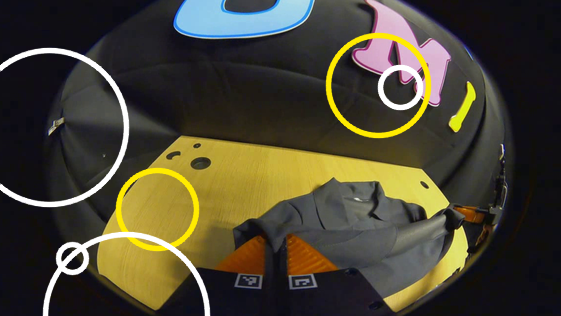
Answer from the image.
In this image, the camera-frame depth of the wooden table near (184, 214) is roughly 9.1 inches.
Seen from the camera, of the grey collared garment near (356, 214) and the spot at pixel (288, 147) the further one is the spot at pixel (288, 147).
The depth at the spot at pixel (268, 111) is 14.7 inches.
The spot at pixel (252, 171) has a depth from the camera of 14.6 inches.
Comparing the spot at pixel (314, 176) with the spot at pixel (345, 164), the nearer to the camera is the spot at pixel (314, 176).
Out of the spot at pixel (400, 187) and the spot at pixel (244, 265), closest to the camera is the spot at pixel (244, 265).
